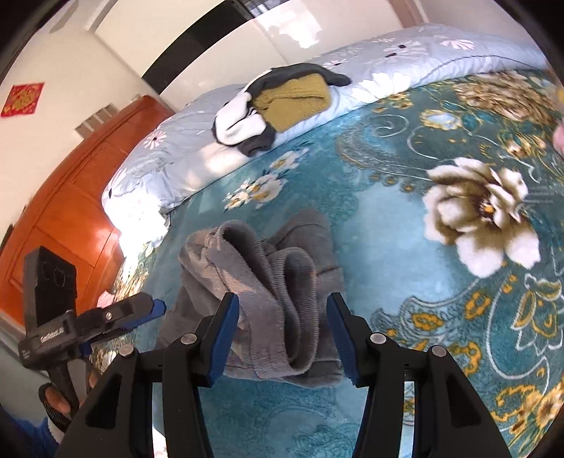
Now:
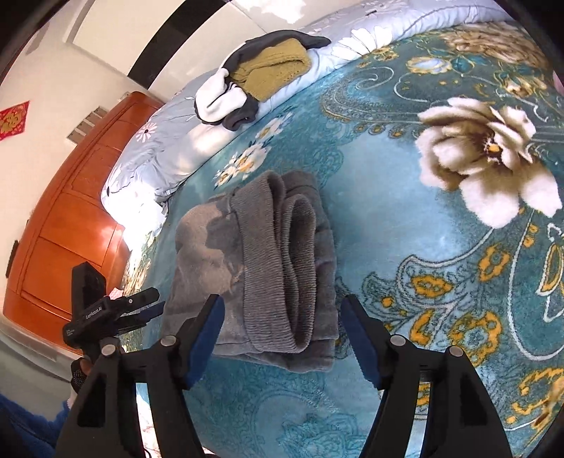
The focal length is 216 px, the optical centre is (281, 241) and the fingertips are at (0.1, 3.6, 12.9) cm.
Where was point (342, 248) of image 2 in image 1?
[353, 285]
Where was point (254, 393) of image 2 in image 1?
[266, 408]
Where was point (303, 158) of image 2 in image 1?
[320, 198]
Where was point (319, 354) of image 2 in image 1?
[330, 372]
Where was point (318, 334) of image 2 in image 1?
[330, 356]
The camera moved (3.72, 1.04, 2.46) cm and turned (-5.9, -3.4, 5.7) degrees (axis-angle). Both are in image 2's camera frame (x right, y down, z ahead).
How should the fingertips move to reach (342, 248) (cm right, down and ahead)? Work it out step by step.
In image 1: (353, 285)
Lens distortion: too large to triangulate
Depth by eye ≈ 17.9 cm
Right of the camera ≈ 5.2 cm
Down from the camera ≈ 0.5 cm
Offset = (right, down, depth) - fingertips = (5.2, 0.5, 17.9) - (0.1, 3.6, 12.9) = (5.1, -3.1, 5.0) cm
If I closed now, would that point be between the fingertips? no
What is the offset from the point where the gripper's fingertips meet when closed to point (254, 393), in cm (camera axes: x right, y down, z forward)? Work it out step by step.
In image 1: (266, 408)
Lens distortion: too large to triangulate
Depth by eye ≈ 16.8 cm
Right of the camera ≈ -2.5 cm
Down from the camera ≈ 14.5 cm
Offset = (right, down, depth) - fingertips = (-2.5, 14.5, 16.8) - (0.1, 3.6, 12.9) = (-2.6, 10.9, 3.9) cm
If I closed now, would that point be between the fingertips? no
